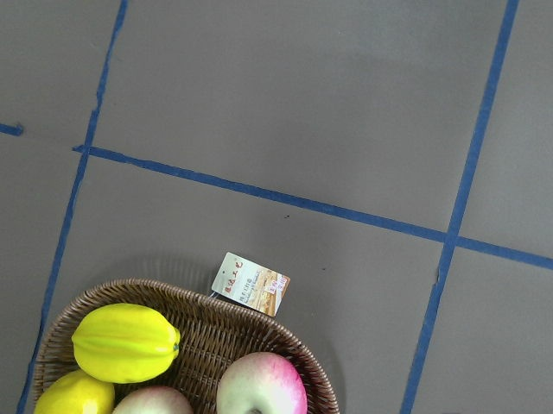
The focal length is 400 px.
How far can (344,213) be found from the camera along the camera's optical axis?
1.310ft

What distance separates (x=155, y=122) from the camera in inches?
17.17

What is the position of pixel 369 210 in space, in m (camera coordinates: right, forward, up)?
(0.091, 0.396, -0.005)

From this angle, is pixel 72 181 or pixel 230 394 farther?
pixel 72 181

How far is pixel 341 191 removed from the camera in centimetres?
40.1

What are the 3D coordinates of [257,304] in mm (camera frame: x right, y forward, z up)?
(-20, 400, -99)

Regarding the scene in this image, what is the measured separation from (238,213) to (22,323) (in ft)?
0.929

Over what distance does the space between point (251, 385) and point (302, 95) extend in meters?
0.279

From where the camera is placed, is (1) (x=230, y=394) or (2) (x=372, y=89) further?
(2) (x=372, y=89)

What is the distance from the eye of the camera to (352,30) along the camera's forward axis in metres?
0.404

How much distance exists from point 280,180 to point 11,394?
393 mm

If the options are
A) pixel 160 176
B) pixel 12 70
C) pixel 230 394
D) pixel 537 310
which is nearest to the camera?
pixel 230 394

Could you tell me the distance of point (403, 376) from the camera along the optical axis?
0.385 m

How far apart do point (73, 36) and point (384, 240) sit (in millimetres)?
414

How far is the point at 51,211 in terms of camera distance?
0.453 metres

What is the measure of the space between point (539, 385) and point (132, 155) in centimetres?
46.3

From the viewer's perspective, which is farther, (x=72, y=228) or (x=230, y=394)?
(x=72, y=228)

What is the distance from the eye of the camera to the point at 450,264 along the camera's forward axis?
38.1 cm

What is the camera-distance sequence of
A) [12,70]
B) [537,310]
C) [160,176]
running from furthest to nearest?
[12,70] > [160,176] > [537,310]

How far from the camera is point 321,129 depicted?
40.6 cm

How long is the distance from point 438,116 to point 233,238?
23.7cm

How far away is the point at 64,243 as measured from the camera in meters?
0.449

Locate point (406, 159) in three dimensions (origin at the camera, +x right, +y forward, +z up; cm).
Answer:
(12.6, 39.1, 4.5)
